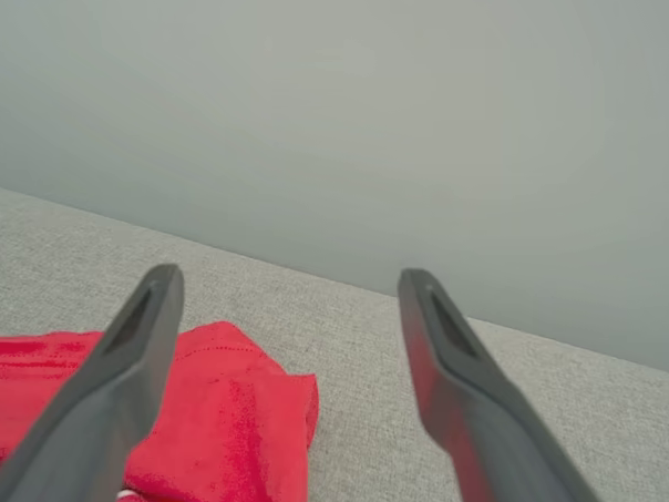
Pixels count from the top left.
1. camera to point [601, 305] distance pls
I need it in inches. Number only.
19.9
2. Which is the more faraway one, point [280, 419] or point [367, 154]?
point [367, 154]
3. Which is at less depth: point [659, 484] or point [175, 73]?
point [659, 484]
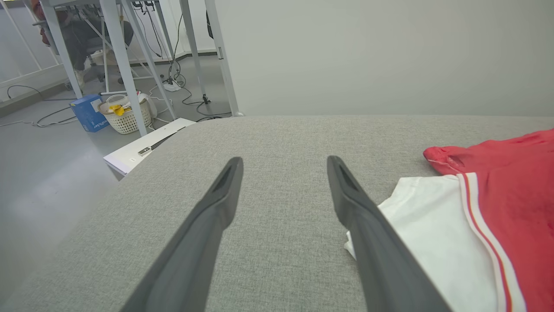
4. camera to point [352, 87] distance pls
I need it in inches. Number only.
21.8
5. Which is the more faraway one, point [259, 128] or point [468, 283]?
point [259, 128]
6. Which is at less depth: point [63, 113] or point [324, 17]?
point [324, 17]
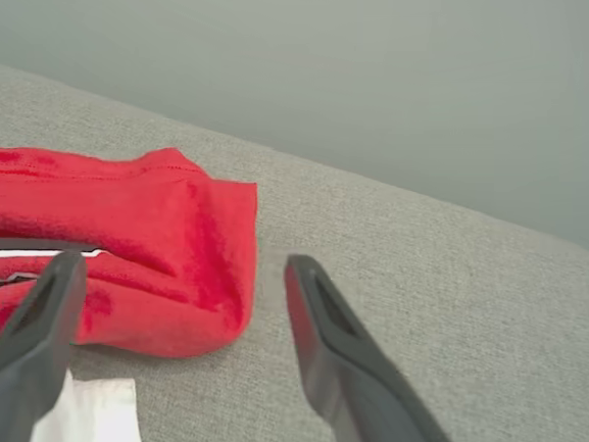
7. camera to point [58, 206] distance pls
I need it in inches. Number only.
8.3
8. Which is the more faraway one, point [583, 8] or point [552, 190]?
point [552, 190]
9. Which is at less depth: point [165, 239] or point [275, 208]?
point [165, 239]
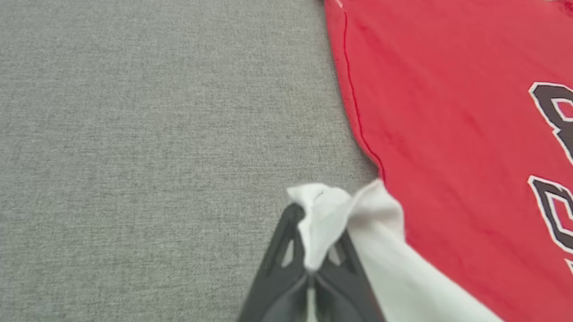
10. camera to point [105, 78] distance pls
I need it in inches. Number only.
8.2
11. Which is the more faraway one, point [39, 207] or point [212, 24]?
point [212, 24]
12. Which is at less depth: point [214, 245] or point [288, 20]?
point [214, 245]
